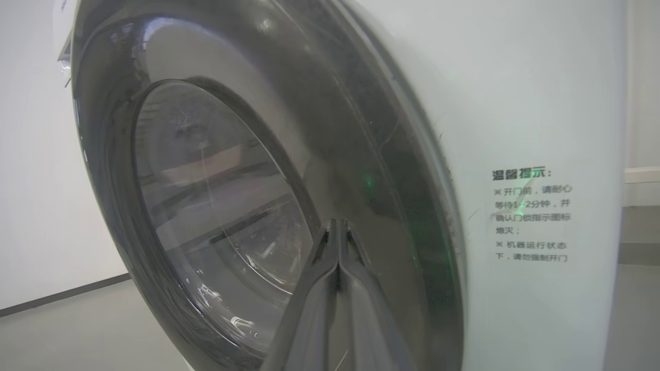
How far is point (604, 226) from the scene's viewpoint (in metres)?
0.085

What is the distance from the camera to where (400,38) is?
0.334 feet

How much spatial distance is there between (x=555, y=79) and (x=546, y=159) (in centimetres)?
2.8

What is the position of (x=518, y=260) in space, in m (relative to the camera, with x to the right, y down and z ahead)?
(0.079, 0.032, 0.103)

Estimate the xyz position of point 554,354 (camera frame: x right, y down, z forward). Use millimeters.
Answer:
(99, 75, 105)

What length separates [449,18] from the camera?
91mm

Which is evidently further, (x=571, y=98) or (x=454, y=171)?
(x=454, y=171)

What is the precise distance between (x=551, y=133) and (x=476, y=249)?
5.4 cm

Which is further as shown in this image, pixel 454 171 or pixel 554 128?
pixel 454 171

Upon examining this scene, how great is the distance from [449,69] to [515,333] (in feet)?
0.396

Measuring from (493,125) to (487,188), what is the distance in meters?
0.025

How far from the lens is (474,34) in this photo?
89 millimetres

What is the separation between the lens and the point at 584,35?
0.242ft

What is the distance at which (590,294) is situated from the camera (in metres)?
0.093

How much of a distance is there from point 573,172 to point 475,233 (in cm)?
4.1

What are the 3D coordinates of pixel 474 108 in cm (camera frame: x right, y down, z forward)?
(5.6, -2.9, 9.6)

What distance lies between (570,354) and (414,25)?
0.154 meters

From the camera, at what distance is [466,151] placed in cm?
10.2

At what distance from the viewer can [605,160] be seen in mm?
80

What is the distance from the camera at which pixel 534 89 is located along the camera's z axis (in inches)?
3.34
